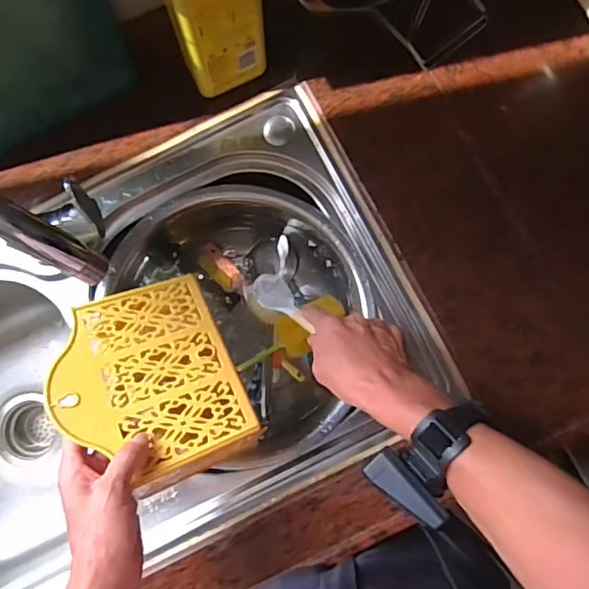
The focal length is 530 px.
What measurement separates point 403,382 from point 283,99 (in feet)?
1.198

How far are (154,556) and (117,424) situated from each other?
0.189 meters

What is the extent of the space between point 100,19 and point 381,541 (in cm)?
58.8

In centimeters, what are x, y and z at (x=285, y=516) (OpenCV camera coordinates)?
(-1.1, 23.6, 56.1)

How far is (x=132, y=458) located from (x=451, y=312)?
358mm

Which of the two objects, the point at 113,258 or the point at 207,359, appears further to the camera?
the point at 113,258

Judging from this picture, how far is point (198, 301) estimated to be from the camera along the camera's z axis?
0.525m

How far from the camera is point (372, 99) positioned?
61.7 cm

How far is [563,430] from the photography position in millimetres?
582

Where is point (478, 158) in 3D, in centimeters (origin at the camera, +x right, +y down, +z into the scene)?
(20.7, -15.5, 61.7)

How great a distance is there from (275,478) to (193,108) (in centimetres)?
44.3

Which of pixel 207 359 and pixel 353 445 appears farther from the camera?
pixel 353 445

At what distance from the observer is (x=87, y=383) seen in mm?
463

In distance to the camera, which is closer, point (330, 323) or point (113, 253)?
point (330, 323)

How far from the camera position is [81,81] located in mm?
548

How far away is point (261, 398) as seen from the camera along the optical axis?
2.091 ft

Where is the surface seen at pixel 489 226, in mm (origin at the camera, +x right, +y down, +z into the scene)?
(214, -76, 603)

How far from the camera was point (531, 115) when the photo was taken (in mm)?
624

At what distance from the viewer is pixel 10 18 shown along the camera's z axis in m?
0.457

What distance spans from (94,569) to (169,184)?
0.415 meters

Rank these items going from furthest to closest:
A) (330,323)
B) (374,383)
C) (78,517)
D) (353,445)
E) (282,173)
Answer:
(282,173) > (353,445) > (330,323) > (374,383) > (78,517)

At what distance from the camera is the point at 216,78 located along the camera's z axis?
577 millimetres

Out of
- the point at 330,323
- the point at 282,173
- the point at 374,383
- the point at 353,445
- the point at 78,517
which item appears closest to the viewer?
the point at 78,517
